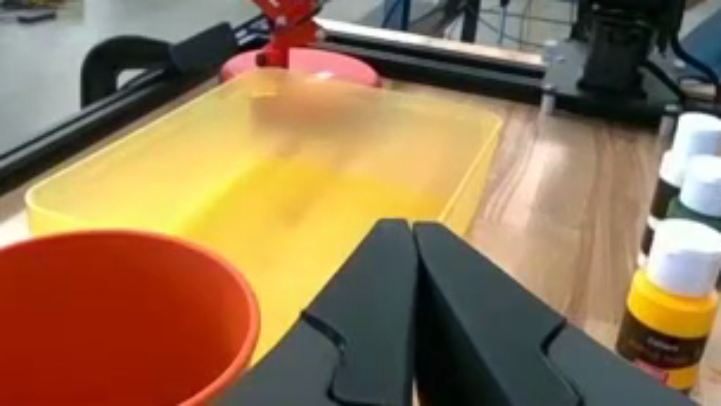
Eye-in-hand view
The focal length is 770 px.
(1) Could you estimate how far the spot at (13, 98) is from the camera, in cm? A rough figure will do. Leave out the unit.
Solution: 281
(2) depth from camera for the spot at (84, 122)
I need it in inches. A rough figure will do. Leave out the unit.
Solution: 22
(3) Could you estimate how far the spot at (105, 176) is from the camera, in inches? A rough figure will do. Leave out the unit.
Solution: 16
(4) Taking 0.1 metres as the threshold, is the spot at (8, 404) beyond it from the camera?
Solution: yep
